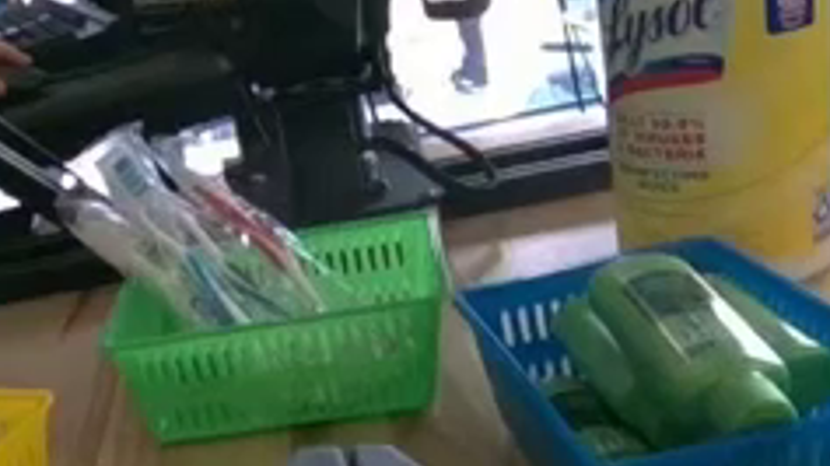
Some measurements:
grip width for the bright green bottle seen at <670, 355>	53 mm.
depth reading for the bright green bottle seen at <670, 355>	358 mm.
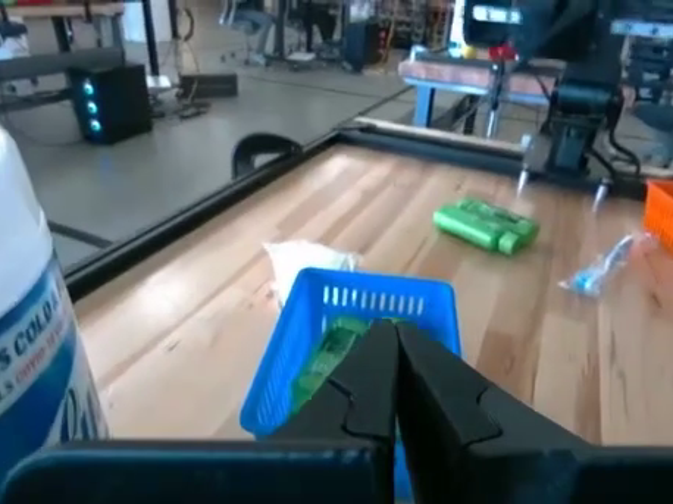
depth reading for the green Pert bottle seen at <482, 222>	521 mm.
